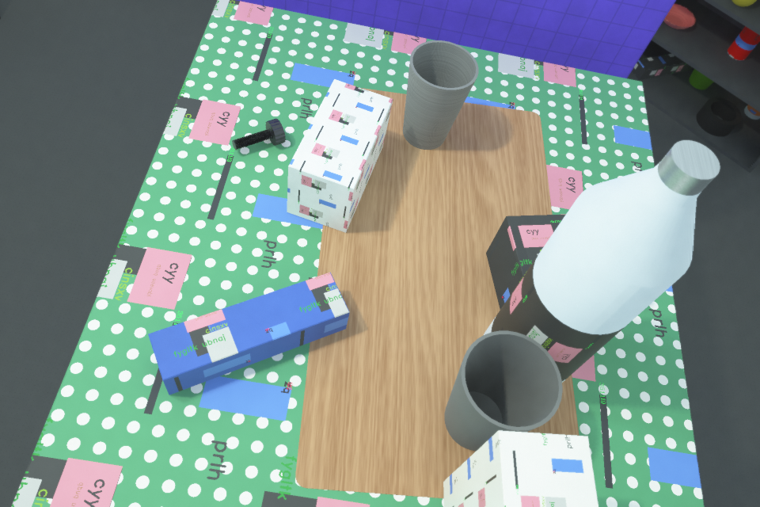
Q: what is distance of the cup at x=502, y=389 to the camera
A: 58.7 cm
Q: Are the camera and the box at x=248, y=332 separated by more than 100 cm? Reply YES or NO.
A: NO
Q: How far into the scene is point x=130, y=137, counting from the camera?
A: 153.7 cm
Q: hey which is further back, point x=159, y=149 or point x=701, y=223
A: point x=701, y=223
